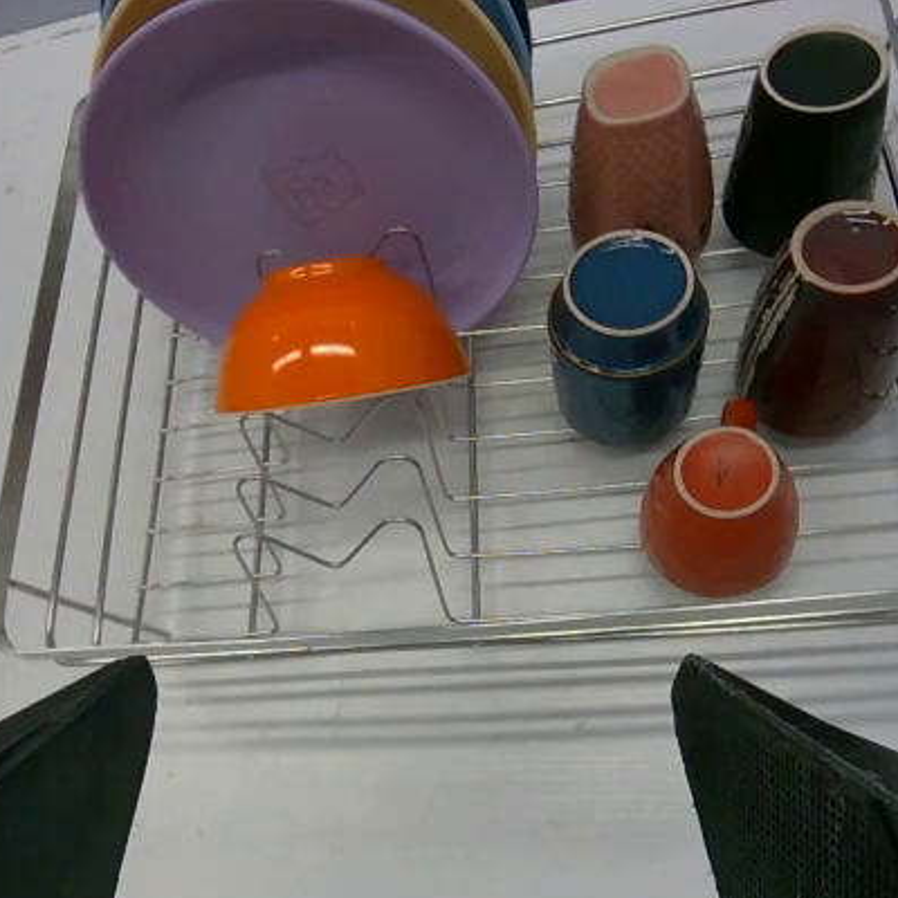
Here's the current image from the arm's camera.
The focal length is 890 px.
Question: which direction does the lilac plate near x=286, y=156 need to go to line up with the gripper, right or left as seen in the picture?
Answer: right

Question: Regarding the picture, is the lilac plate near x=286, y=156 down or up from the orange bowl near x=340, y=335?
Answer: up

Question: Would the orange bowl near x=340, y=335 need to move right or left in this photo to end up aligned with the gripper?
Answer: right

